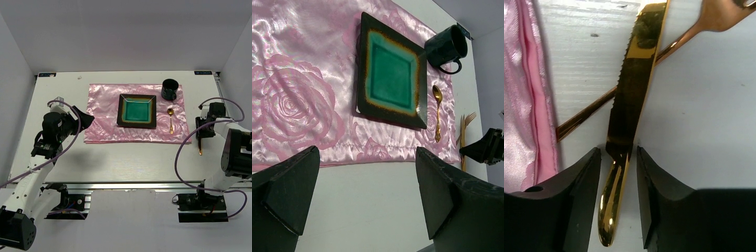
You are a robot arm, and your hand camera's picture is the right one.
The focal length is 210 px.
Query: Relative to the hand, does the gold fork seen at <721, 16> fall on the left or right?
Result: Right
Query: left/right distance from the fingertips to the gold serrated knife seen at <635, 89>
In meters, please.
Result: Right: 0.011 m
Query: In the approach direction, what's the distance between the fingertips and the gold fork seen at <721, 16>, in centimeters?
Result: 3.5 cm
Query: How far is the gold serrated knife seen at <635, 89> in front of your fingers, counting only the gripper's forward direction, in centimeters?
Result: 1.8 cm
